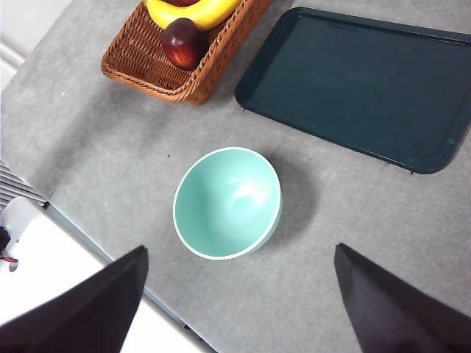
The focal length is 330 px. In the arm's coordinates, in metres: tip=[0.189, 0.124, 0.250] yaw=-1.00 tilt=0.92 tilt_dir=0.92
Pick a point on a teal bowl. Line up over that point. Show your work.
Teal bowl: pixel (227, 202)
Going straight down, the gripper lands at: (341, 310)
Error right in the picture: about -0.114 m
Error up in the picture: about 0.121 m
Picture right, in the arm's axes = (cos(yaw), sin(yaw)) = (cos(-1.00), sin(-1.00)) = (0.540, -0.841)
Picture up, in the arm's axes = (-sin(yaw), cos(yaw)) = (0.841, 0.540)
Move = error right * picture right + error up * picture up = -0.114 * (0.540, -0.841) + 0.121 * (0.841, 0.540) = (0.040, 0.161) m
Goal = tip + move = (0.189, 0.124) + (0.040, 0.161) = (0.229, 0.285) m
Length of the move = sqrt(0.040^2 + 0.161^2) = 0.166 m
Already lined up (within 0.02 m)? 0.166 >= 0.02, so no
